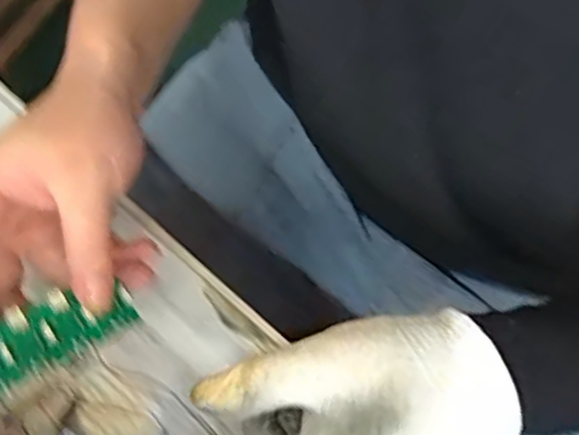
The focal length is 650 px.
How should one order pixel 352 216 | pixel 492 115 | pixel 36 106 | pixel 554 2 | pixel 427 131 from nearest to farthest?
pixel 554 2 → pixel 36 106 → pixel 492 115 → pixel 427 131 → pixel 352 216

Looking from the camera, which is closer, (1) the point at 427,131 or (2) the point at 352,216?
(1) the point at 427,131

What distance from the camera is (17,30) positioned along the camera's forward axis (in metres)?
1.004

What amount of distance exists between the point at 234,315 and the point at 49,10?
877mm

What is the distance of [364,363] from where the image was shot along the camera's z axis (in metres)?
0.263

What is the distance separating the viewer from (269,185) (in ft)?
1.595

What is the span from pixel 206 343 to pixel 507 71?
7.87 inches

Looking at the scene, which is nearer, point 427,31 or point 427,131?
point 427,31

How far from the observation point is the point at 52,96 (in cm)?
30.9

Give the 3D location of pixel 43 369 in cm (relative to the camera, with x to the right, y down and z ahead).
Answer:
(-10.8, 6.7, 27.5)

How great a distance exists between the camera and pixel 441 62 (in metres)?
0.332

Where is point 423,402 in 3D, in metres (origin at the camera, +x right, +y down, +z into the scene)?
(0.051, 0.071, 0.257)

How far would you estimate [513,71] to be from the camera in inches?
12.05

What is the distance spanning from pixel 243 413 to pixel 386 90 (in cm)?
20.2

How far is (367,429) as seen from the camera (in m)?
0.249

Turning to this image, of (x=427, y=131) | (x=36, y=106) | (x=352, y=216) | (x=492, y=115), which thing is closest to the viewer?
(x=36, y=106)

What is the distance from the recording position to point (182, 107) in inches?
18.48

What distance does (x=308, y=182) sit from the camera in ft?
1.556

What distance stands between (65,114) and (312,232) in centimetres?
23.1

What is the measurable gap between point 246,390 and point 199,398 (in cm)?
2.2

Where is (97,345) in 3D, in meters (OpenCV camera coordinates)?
(-0.088, 0.059, 0.290)

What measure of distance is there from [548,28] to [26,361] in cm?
25.8

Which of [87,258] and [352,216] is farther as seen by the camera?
[352,216]
